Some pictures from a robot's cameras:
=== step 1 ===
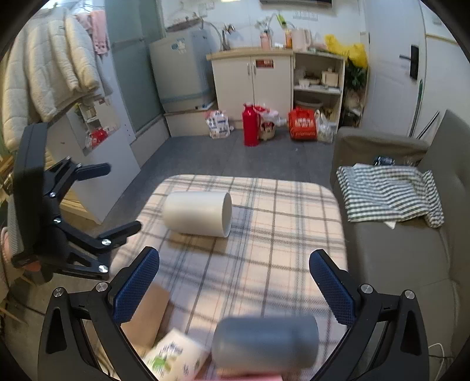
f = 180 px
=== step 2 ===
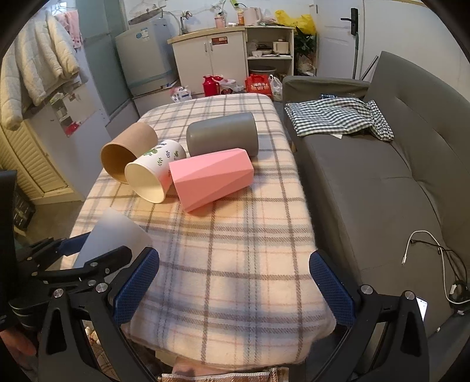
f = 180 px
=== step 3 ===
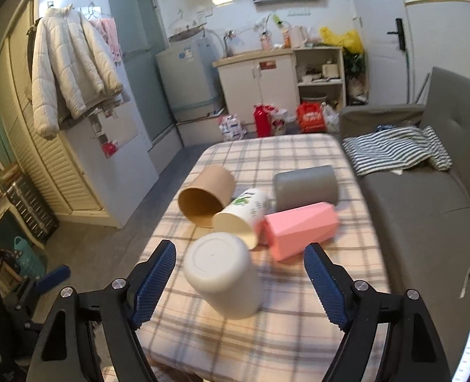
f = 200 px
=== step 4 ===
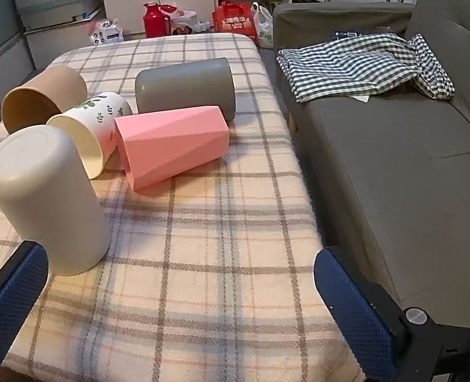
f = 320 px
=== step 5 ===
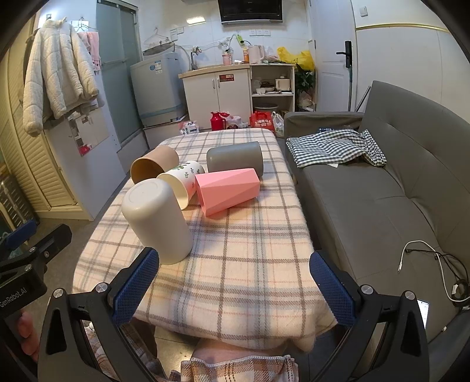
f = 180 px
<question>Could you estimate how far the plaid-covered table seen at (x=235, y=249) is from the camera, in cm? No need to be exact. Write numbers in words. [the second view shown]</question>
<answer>Twenty centimetres</answer>
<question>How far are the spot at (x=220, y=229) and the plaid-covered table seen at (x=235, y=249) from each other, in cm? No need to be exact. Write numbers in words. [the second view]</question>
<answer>Three centimetres</answer>
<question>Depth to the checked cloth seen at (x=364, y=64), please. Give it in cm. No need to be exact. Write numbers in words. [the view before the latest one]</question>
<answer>Eighty-three centimetres</answer>
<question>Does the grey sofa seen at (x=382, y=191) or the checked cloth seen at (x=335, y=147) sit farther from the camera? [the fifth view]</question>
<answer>The checked cloth</answer>
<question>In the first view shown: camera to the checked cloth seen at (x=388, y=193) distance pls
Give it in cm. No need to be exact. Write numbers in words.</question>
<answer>Fifty-one centimetres</answer>
